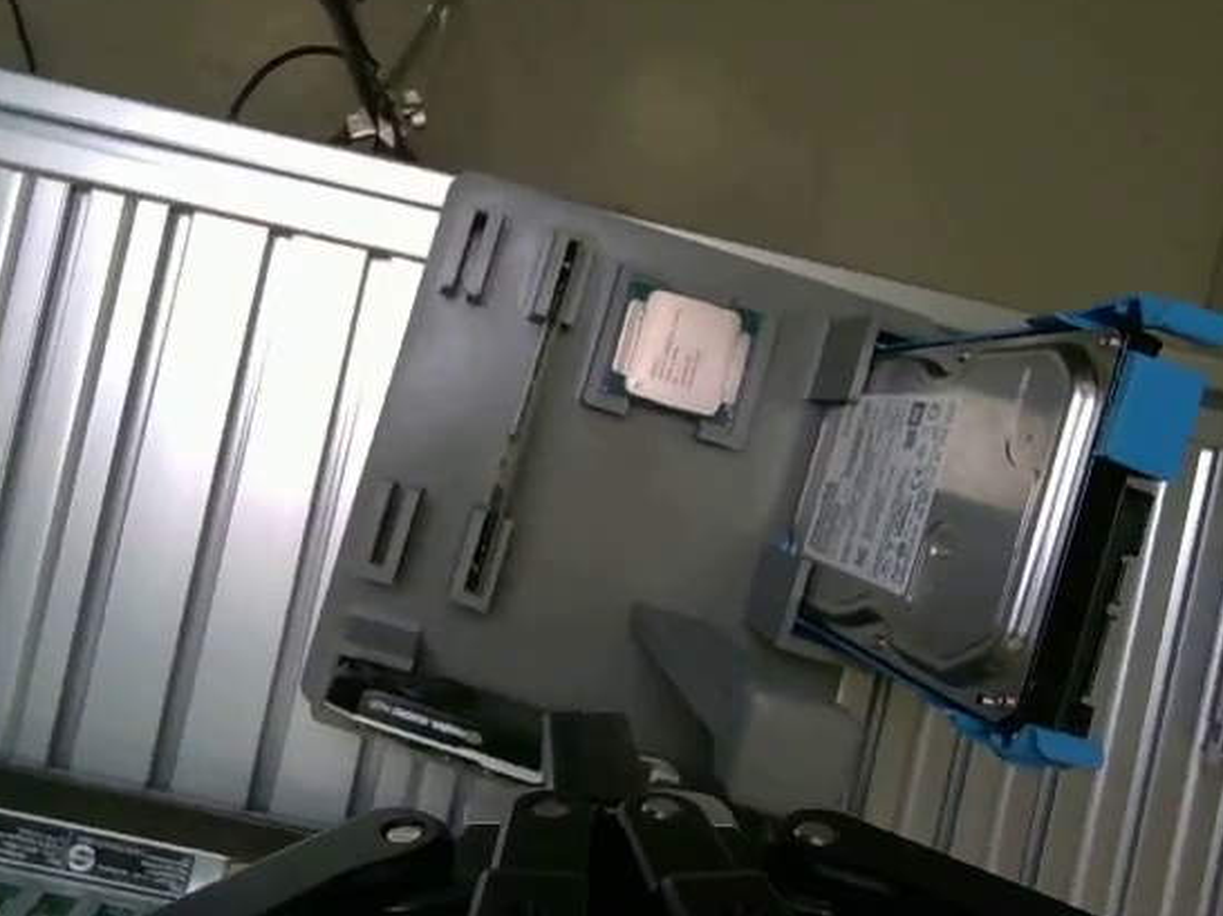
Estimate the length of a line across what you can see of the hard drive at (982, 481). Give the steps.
Real size: about 10.0 cm
Edge pixels: (923, 685), (1024, 337)
Apparent size = sqrt((1024 - 923)^2 + (685 - 337)^2) = 362 px
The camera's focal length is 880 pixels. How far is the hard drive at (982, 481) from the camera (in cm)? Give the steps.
Depth = focal length * real size / apparent size = 880 * 10.0 / 362 = 24.3 cm
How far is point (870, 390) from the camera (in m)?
0.315
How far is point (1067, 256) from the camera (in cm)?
126.2
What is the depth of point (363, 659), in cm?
30.7
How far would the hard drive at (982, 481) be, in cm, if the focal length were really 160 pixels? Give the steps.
Depth = focal length * real size / apparent size = 160 * 10.0 / 362 = 4.4 cm
